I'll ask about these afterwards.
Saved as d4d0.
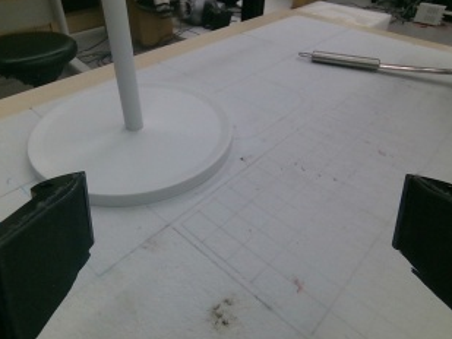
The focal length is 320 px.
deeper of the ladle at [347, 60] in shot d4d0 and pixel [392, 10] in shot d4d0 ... Pixel [392, 10] in shot d4d0
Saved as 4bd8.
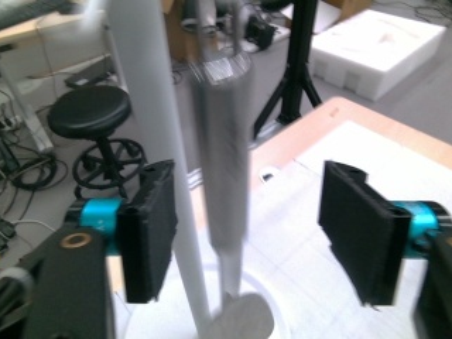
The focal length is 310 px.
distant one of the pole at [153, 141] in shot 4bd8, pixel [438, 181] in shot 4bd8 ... Pixel [438, 181] in shot 4bd8
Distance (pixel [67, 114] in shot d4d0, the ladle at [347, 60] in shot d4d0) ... 40.7cm
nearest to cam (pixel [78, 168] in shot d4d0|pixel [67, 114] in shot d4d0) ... Pixel [78, 168] in shot d4d0
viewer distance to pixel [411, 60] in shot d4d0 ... 54.1cm
